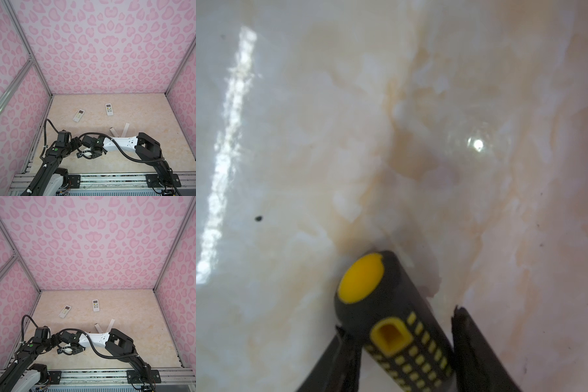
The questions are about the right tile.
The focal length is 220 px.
Relative to my fingertips, how far to the side is the screwdriver located at (391, 306)?
Answer: 0.3 centimeters to the left.
As viewed from the wrist camera, by how much is the screwdriver located at (391, 306) above or below the gripper's line?
Answer: That's 2.8 centimeters up, gripper frame.
Work out how far the screwdriver located at (391, 306) is from the camera's viewpoint.
Answer: 6.9 centimeters.
